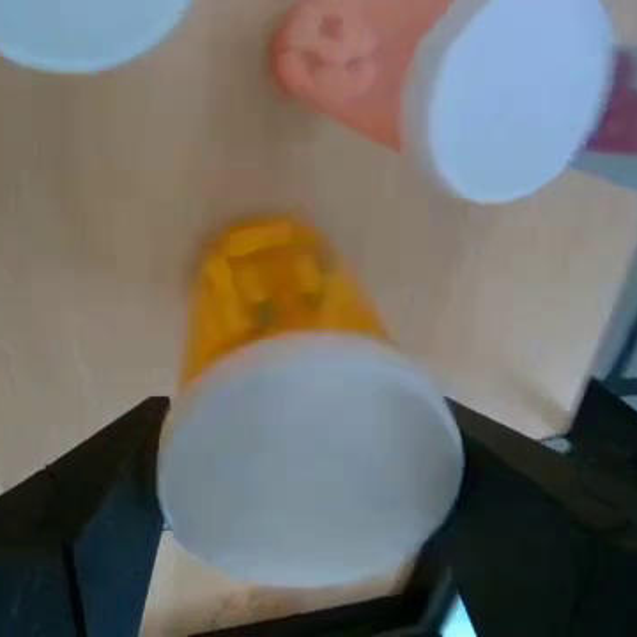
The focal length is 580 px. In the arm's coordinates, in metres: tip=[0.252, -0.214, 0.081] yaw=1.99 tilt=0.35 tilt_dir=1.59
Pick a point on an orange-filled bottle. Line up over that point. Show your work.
Orange-filled bottle: pixel (273, 310)
Where the gripper would land: (290, 418)
Offset right in the picture ≈ -0.002 m
Offset up in the picture ≈ 0.021 m
Picture right, in the arm's axes = (cos(yaw), sin(yaw)) = (cos(1.99), sin(1.99)) = (-0.407, 0.913)
Picture up, in the arm's axes = (-sin(yaw), cos(yaw)) = (-0.913, -0.407)
Move = offset right * picture right + offset up * picture up = -0.002 * (-0.407, 0.913) + 0.021 * (-0.913, -0.407) = (-0.018, -0.010) m
Goal = tip + move = (0.252, -0.214) + (-0.018, -0.010) = (0.234, -0.224) m
Length of the move = sqrt((-0.018)^2 + (-0.010)^2) = 0.021 m
Lined up to begin with (within 0.02 m)? 0.021 >= 0.02, so no
